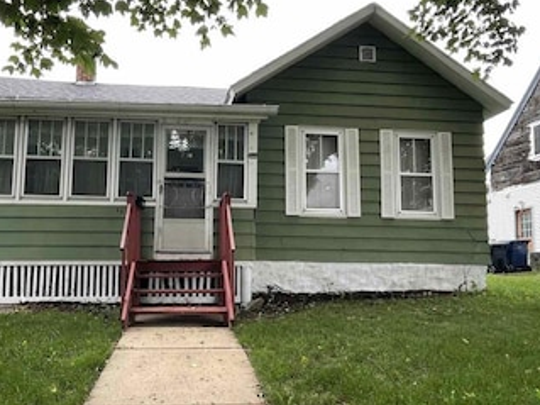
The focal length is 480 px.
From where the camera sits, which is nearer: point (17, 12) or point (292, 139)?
point (17, 12)

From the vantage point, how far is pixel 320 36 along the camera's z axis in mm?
8195

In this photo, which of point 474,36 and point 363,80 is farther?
point 363,80

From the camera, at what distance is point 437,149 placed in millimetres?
8640

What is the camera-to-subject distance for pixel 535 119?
63.1 ft

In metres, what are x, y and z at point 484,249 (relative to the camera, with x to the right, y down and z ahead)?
(3.64, 0.86, 8.74)

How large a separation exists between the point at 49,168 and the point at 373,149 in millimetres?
5338

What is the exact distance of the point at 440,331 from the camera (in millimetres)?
5513

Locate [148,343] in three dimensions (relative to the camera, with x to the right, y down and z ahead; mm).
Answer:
(-1348, 1542, 4991)

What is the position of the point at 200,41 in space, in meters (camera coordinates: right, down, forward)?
(-0.76, -1.68, 5.07)

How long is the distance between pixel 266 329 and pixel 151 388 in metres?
2.13

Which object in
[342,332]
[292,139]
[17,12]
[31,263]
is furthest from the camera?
[292,139]

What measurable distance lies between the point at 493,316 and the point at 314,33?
5067mm

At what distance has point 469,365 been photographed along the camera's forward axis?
163 inches

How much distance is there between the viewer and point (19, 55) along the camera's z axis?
4612 mm

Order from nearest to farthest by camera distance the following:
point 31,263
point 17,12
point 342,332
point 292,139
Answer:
1. point 17,12
2. point 342,332
3. point 31,263
4. point 292,139

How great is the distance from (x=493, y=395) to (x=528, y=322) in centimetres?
309

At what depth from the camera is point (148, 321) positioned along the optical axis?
20.4 feet

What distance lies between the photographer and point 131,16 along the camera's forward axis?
469cm

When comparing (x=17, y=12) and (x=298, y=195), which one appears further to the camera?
(x=298, y=195)

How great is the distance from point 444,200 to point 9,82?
8.91 metres

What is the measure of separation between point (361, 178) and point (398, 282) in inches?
72.7

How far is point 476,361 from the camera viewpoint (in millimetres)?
4258
